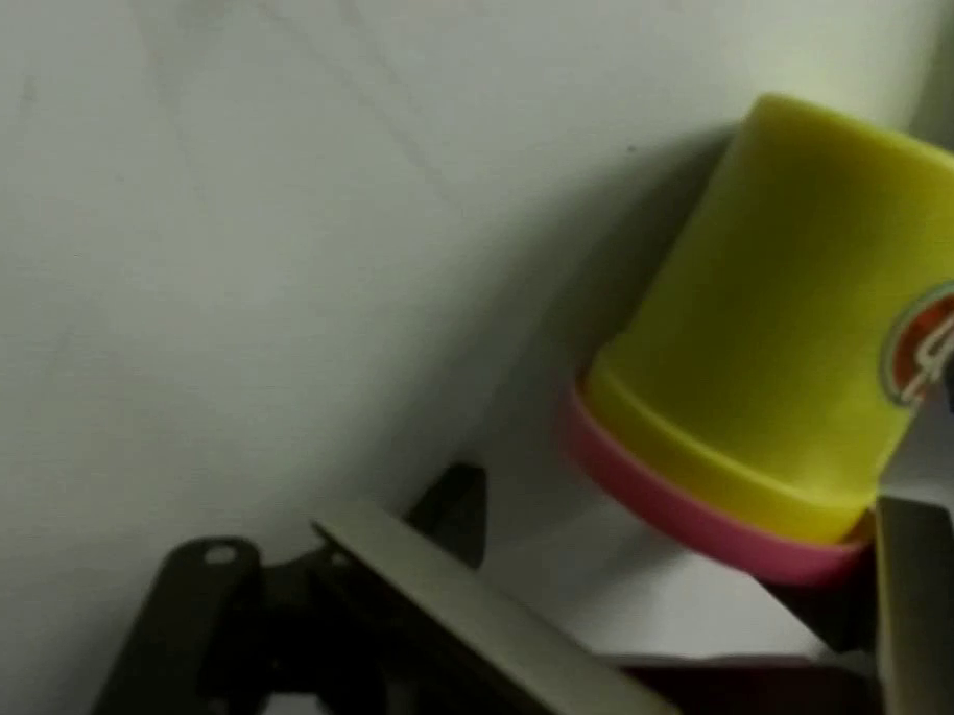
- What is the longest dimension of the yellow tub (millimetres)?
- Approximately 58 mm.
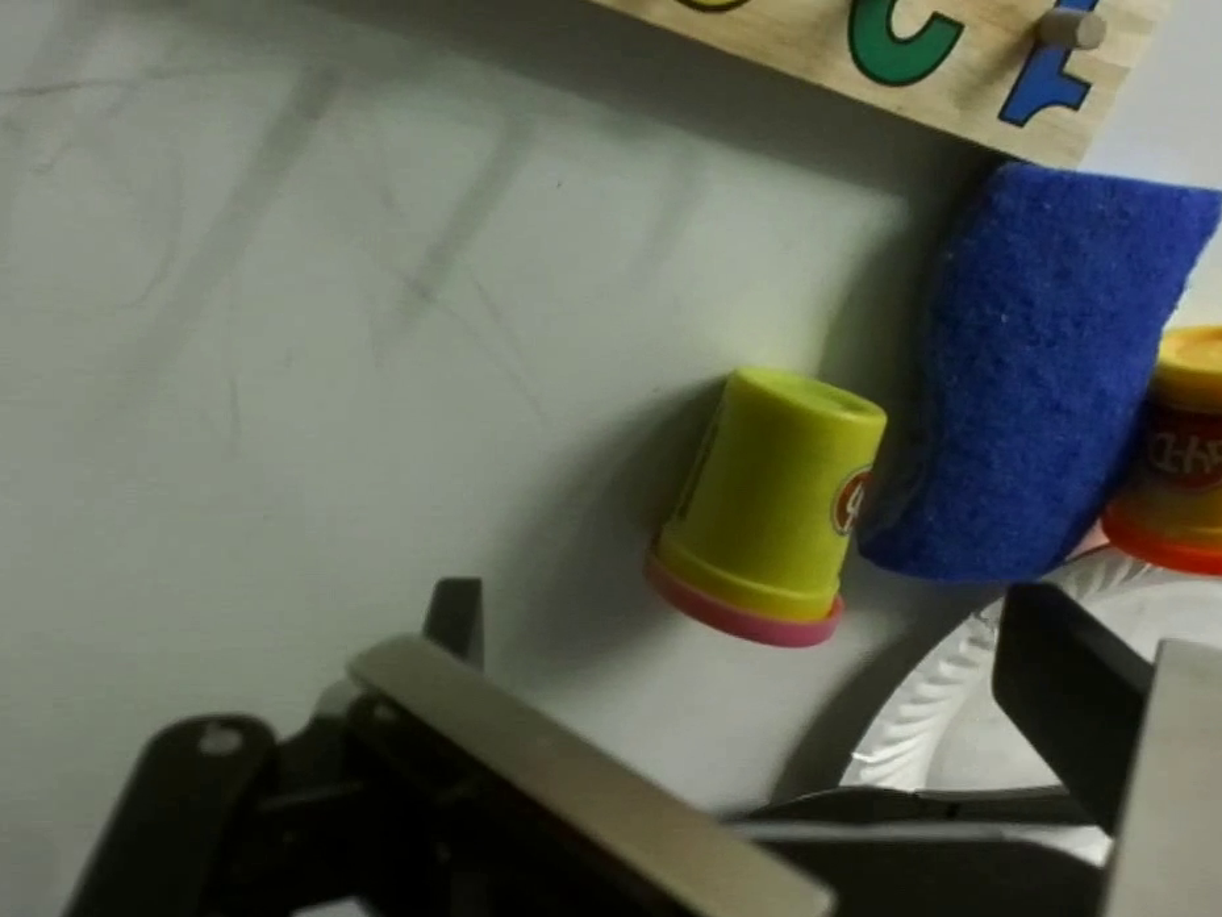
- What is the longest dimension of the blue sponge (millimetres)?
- Approximately 112 mm.
